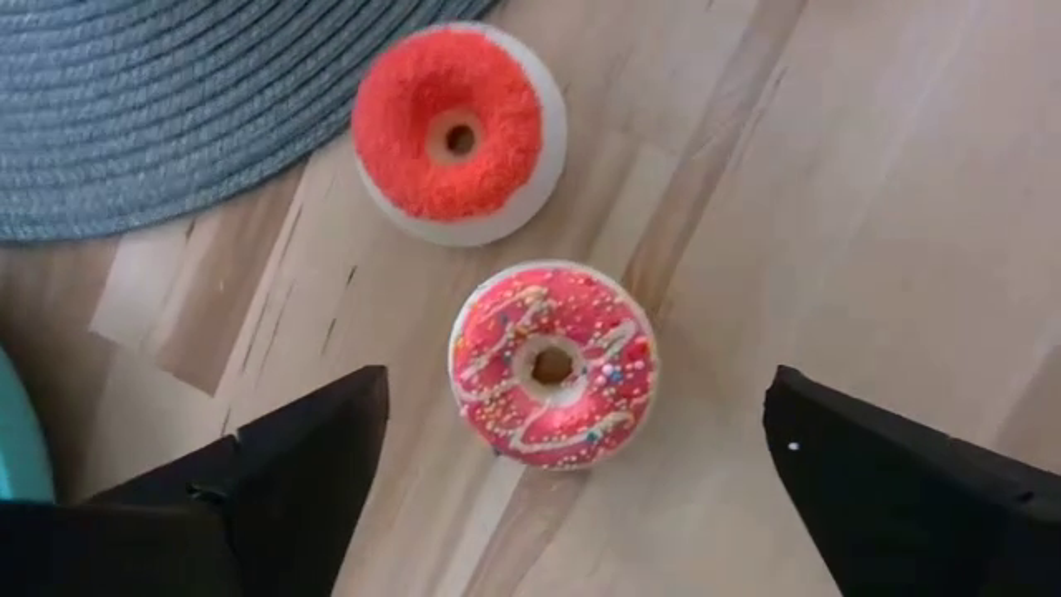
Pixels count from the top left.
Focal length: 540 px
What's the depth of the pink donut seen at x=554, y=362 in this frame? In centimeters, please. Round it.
Close to 13 cm.
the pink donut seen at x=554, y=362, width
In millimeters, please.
Best guess: 49 mm.
